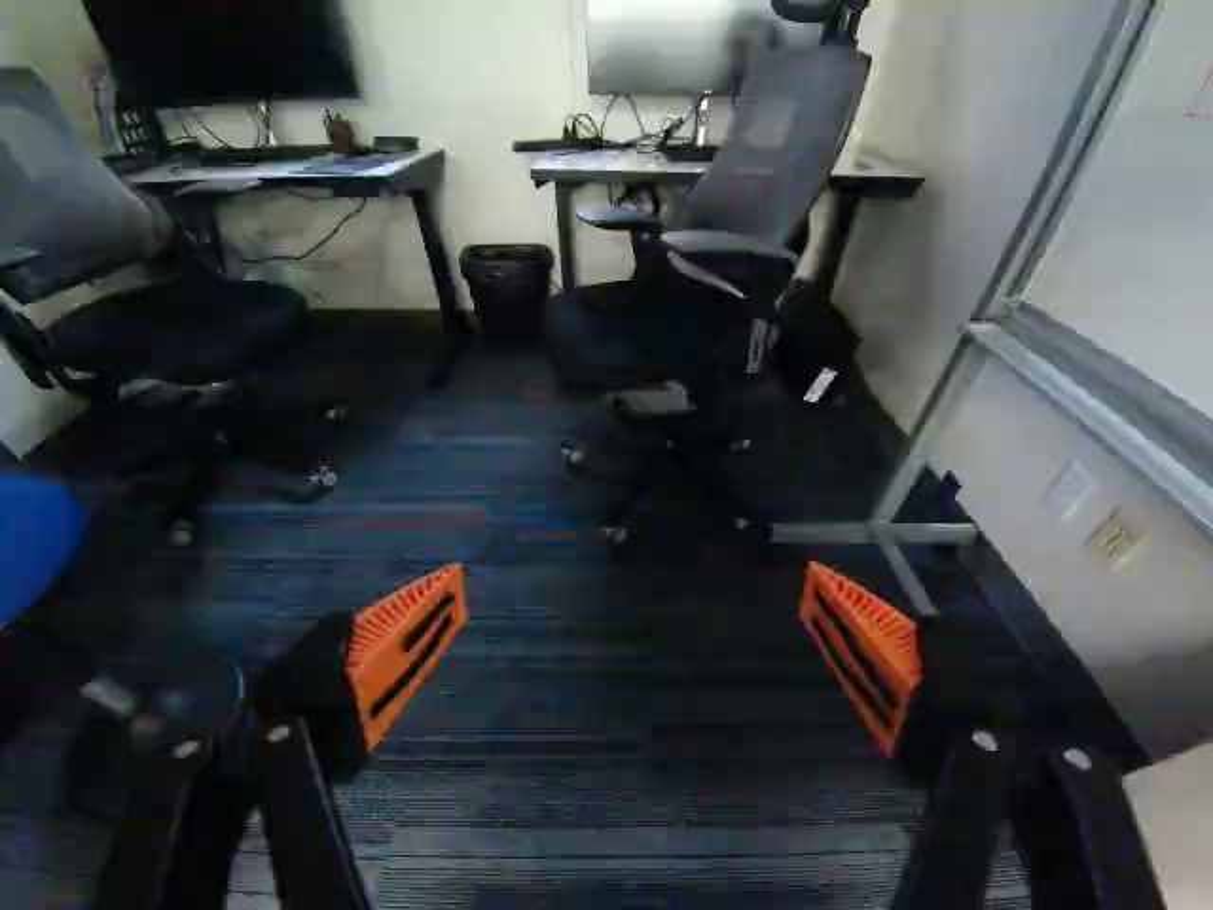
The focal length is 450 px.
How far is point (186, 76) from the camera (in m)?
1.443
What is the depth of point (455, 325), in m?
2.113
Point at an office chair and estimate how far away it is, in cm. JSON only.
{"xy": [759, 169], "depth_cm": 91.8}
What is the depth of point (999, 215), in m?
1.131
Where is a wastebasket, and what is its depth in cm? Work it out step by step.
Location: (508, 294)
Endpoints: (506, 245), (506, 345)
Size in the image = 345 − 245 = 100 px
Physical size ≈ 41.7 cm
Depth = focal length × physical size ÷ size in the image = 450 × 41.7 ÷ 100 = 187.7 cm
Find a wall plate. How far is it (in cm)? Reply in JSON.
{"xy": [1117, 541], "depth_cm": 83.1}
